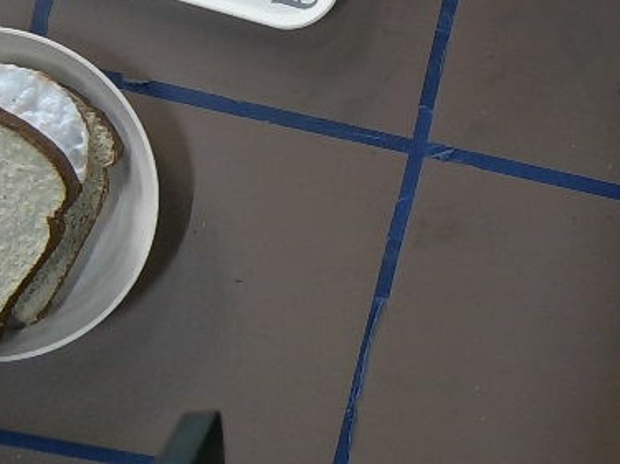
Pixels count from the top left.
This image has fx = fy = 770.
Forward gap along the approach axis between gripper tips and the fried egg? A rough figure will do. -> around 12 inches
how much up/down does the arm need to go, in the tool frame, to face the fried egg straight on
A rough figure will do. -> up: 2 inches
To line the tool tip up with the pale bread slice located at (x=103, y=139), do you move up or down in the image? -> up
Does the fried egg lie on the left-hand or right-hand side of the gripper? -> left
What's the lateral misalignment of the pale bread slice located at (x=103, y=139) relative to the jaws? A rough figure will do. -> left: 7 inches
How far must I push the gripper forward so the fingertips line up with the pale bread slice located at (x=103, y=139)? A rough figure will do. -> around 12 inches
